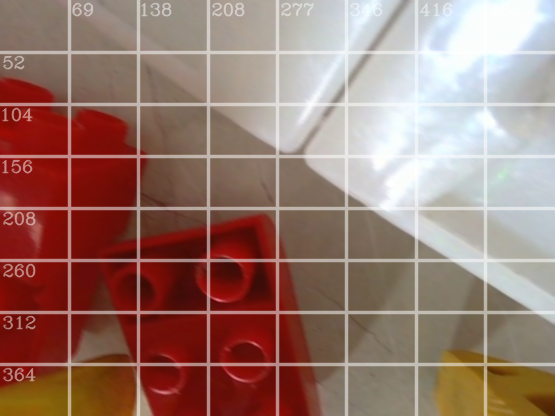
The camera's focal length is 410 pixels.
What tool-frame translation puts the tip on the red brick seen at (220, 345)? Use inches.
left 0.5 in, then up 0.7 in, then back 0.4 in
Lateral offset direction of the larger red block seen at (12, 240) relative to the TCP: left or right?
left
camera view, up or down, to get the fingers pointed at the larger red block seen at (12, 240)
up
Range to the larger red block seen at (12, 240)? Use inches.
2.4 in
